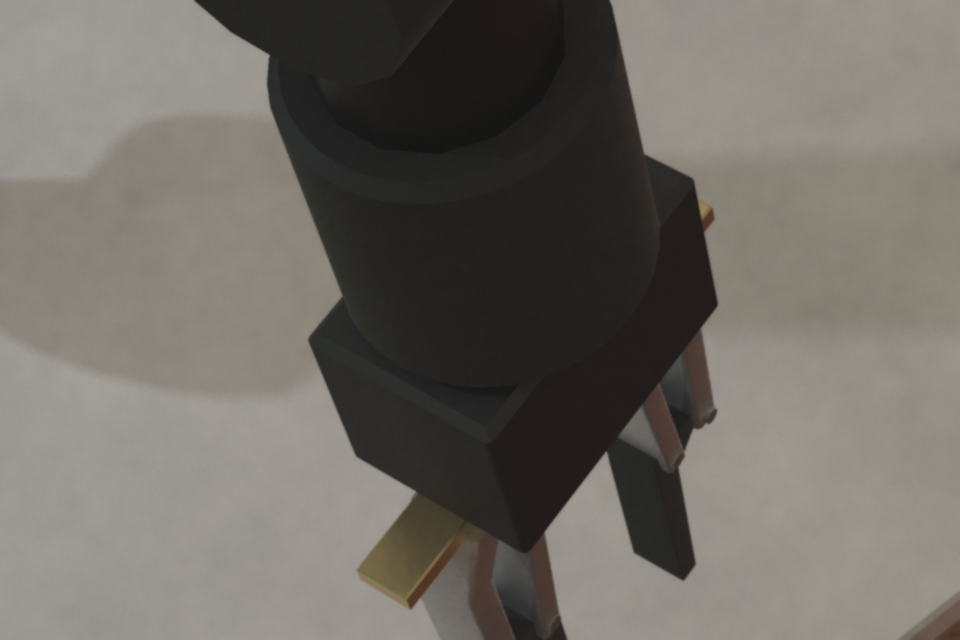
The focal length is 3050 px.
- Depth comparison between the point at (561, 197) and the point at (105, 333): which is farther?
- The point at (105, 333) is further.
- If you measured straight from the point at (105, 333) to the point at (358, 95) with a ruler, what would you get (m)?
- Around 0.514 m.
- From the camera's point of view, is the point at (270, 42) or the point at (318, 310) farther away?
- Probably the point at (318, 310).
